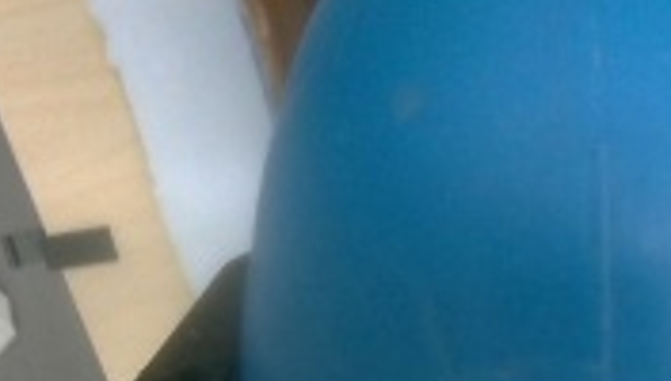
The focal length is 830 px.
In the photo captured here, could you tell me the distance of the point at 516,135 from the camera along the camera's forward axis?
68 millimetres

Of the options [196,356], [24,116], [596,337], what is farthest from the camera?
[24,116]

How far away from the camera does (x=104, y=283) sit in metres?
0.512

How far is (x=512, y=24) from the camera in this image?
0.236 feet

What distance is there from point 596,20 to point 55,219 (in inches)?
18.81

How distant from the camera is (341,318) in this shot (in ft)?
0.234

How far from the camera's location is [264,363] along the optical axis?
7.7 centimetres

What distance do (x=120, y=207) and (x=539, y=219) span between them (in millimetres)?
452

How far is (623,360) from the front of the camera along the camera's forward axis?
0.203 feet

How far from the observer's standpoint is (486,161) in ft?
0.225

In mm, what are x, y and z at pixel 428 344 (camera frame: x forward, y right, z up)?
(67, 8, -13)

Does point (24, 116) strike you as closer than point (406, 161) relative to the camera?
No

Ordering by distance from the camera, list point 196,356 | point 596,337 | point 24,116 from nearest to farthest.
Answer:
point 596,337 < point 196,356 < point 24,116

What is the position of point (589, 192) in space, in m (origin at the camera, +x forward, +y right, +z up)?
(0.066, 0.021, 0.000)

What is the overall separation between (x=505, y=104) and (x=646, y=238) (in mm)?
16

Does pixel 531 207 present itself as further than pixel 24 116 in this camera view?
No

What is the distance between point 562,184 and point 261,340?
3.1cm

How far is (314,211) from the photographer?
0.076m

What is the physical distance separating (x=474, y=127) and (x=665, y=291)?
0.021 metres

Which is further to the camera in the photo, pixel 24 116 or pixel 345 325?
pixel 24 116

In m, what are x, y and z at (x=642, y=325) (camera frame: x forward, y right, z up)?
(0.062, 0.024, -0.011)

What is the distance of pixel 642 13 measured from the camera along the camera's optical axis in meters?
0.070
